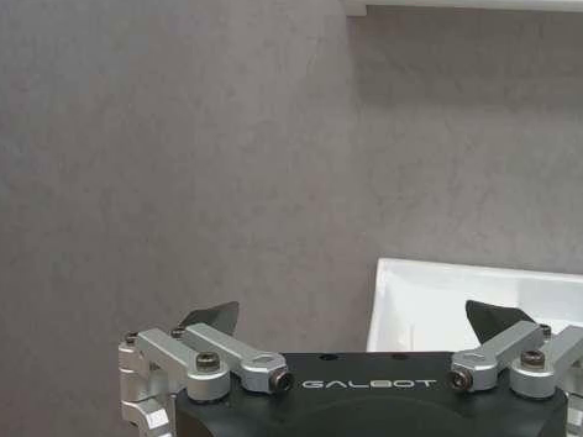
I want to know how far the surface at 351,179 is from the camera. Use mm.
In this image, the depth of the surface at 351,179 is roughly 744 millimetres.
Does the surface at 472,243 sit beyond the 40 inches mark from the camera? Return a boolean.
false
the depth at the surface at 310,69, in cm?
The z-distance from the camera to the surface at 310,69 is 71.5 centimetres.
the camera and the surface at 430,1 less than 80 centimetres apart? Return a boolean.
true
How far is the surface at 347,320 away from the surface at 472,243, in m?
The vector from the surface at 347,320 to the surface at 472,243 has a length of 0.237 metres.
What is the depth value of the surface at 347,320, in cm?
The range from the camera to the surface at 347,320 is 80.6 centimetres.
